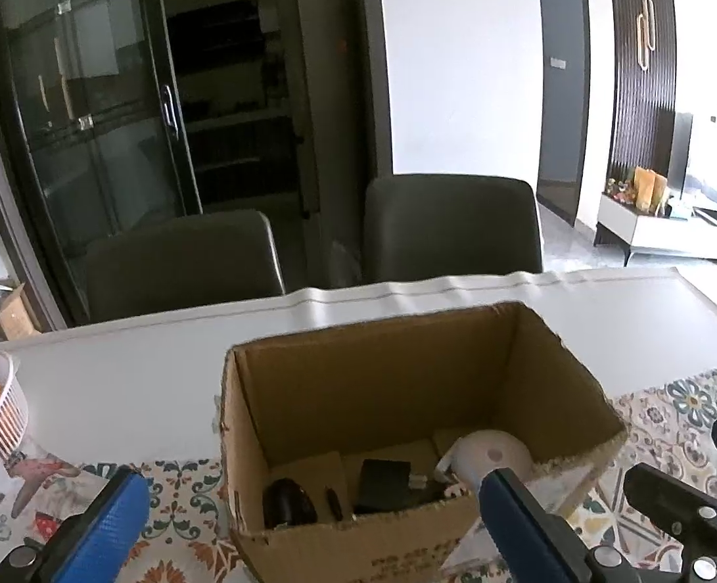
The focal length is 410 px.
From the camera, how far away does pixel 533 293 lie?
24.45 inches

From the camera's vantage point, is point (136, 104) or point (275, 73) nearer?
point (136, 104)

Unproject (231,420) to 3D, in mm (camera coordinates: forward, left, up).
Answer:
(222, 75, -76)

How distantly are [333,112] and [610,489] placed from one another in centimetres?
149.7

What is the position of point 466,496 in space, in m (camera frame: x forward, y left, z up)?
(0.172, -0.055, -0.096)

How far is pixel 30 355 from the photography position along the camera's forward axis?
0.53m

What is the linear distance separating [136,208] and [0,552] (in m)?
1.46

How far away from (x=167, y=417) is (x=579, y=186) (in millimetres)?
3149

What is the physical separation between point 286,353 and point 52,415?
0.40 m

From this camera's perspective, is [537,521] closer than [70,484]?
Yes

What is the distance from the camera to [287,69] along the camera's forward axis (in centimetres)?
136.9

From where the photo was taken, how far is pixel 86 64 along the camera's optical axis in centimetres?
107.1

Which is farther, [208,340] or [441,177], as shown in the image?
[441,177]

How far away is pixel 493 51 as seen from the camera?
1227mm

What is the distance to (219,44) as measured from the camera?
8.428ft

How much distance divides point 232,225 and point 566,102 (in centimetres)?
366.1

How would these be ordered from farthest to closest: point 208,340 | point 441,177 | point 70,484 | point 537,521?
point 441,177, point 208,340, point 70,484, point 537,521

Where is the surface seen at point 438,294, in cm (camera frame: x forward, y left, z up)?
(61.9, -12.4, -0.2)

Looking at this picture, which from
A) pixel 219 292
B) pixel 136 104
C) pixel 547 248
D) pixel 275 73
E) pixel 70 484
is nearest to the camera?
pixel 70 484

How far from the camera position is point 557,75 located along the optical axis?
309.0cm

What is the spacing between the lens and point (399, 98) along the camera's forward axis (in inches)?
50.32

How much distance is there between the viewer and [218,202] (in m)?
3.19

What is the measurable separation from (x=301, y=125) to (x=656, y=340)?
1.39 meters
